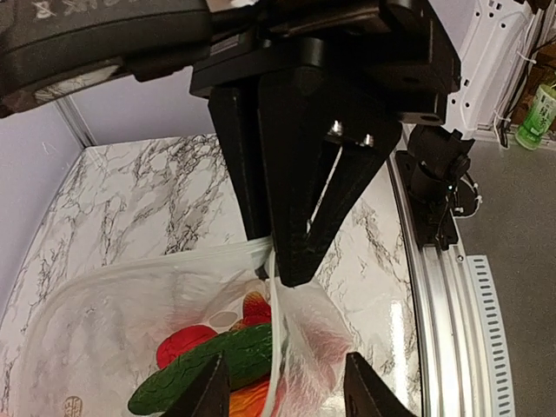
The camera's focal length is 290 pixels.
| the food at [246, 347] horizontal offset from tool tip (mm) | 23 to the left |
| the food at [246, 347] depth from viewpoint (mm) | 159 |
